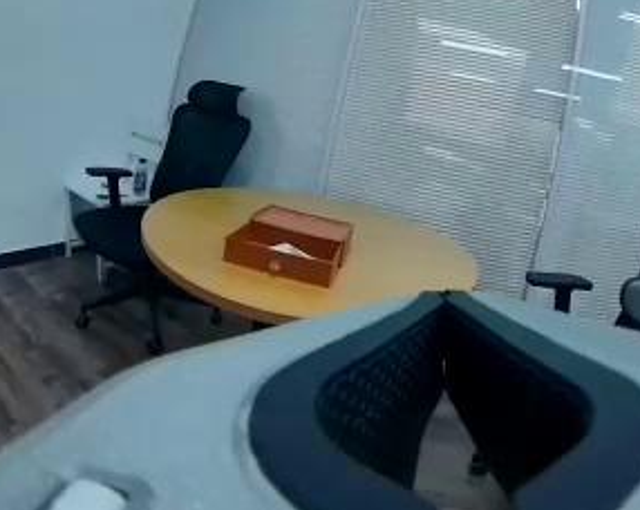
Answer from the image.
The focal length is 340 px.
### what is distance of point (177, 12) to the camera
6.1 ft

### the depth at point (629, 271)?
4.1 ft

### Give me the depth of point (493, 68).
4.1 ft

